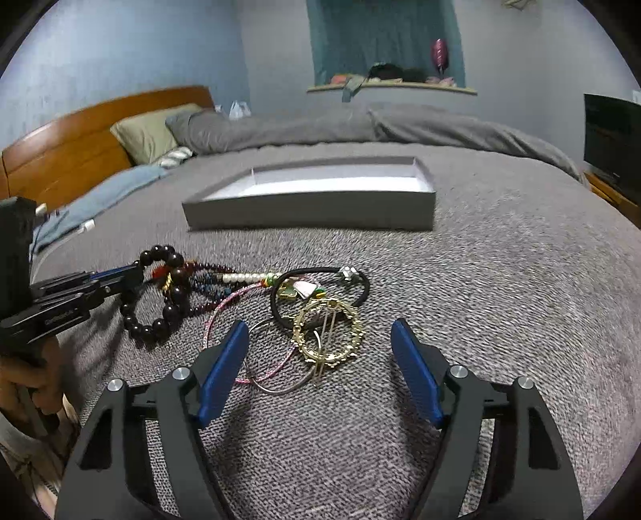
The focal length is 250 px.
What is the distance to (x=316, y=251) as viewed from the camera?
19.9cm

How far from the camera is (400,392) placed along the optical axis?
0.109m

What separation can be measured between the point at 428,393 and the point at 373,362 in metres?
0.062

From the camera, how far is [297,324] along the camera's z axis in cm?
13.6

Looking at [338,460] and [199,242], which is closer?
[338,460]

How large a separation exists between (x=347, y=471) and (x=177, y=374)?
0.277 ft

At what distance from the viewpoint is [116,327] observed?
0.547ft

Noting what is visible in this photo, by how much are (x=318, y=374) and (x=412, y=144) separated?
2.452ft

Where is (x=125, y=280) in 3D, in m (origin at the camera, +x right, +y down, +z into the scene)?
(-0.163, 0.016, 0.162)

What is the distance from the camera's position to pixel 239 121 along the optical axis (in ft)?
3.706

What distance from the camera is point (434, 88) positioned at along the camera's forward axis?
1651 mm

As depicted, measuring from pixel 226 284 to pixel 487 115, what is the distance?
100.34 inches

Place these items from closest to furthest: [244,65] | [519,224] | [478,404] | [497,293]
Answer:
1. [478,404]
2. [497,293]
3. [519,224]
4. [244,65]

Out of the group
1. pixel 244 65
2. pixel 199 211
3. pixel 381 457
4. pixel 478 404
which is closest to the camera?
pixel 478 404

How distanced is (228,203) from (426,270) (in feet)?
0.678

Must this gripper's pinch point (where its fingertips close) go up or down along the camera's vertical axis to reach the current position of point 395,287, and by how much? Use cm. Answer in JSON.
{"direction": "up", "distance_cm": 2.0}

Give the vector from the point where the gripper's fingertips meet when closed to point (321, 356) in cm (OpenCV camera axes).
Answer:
(0.1, 1.5, -0.1)

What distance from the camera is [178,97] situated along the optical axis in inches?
51.01

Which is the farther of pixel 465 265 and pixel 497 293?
pixel 465 265

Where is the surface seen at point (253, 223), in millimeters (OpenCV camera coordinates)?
(-68, -42, 257)

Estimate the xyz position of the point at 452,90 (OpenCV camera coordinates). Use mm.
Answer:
(1228, -1569, 1588)

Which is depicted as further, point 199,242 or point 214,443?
point 199,242

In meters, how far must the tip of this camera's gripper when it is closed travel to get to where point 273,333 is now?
0.033

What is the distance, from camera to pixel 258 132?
0.920m

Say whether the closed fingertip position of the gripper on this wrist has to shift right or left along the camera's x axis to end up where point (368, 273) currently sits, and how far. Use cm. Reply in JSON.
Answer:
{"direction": "right", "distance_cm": 3.4}

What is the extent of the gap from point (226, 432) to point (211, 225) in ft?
0.775

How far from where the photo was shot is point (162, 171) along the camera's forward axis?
0.848m
